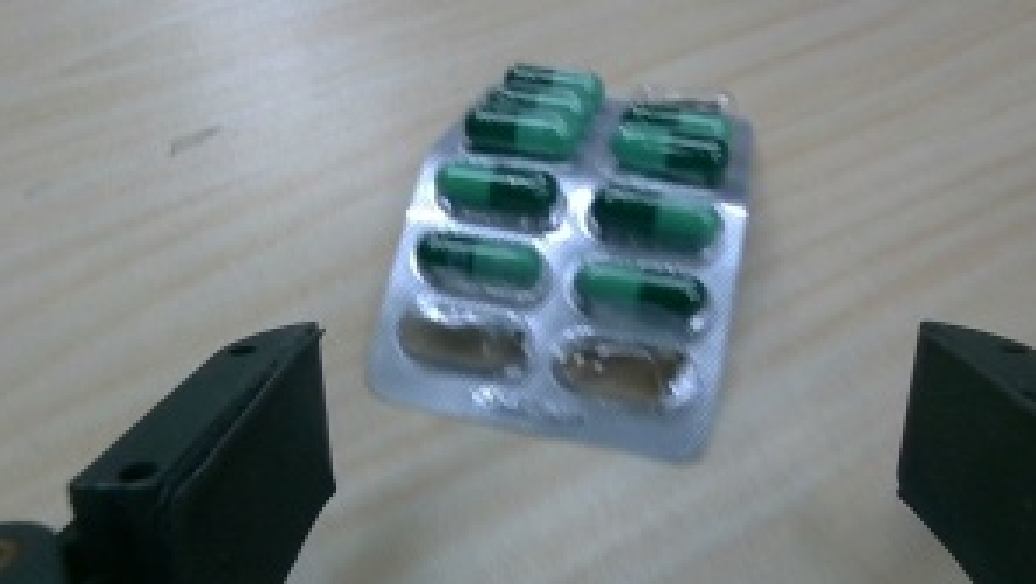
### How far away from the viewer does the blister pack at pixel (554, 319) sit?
approximately 4.9 in

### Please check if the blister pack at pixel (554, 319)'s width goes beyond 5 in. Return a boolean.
false

